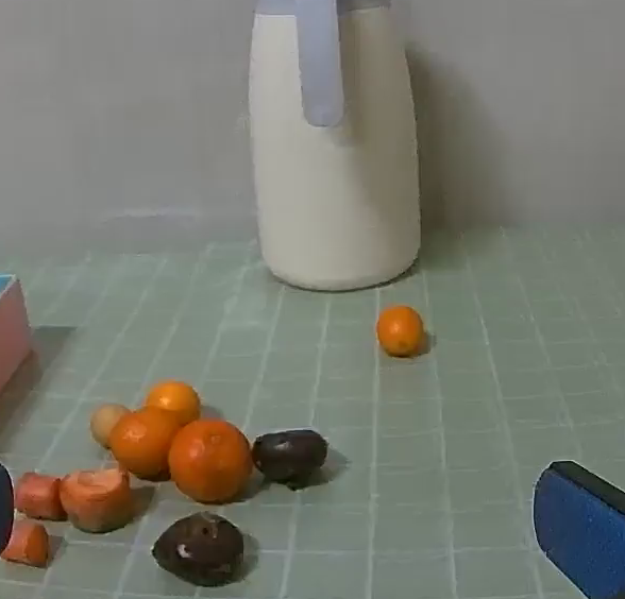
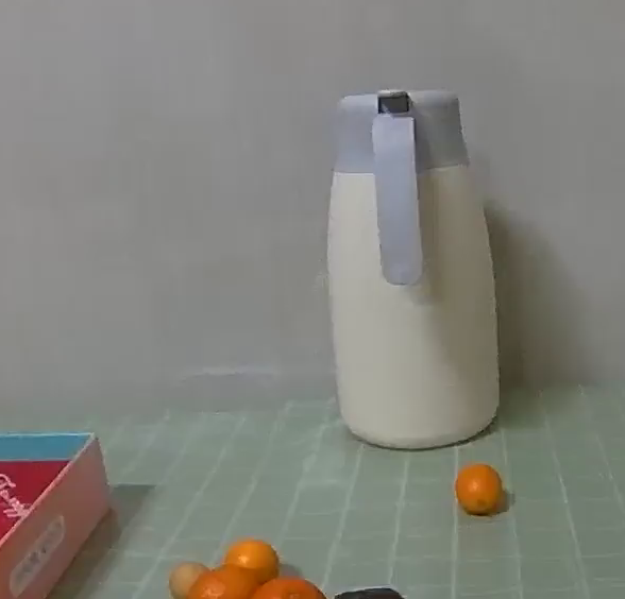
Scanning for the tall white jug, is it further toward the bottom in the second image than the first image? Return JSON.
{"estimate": "yes"}
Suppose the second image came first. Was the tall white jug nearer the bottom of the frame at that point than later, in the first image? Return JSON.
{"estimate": "yes"}
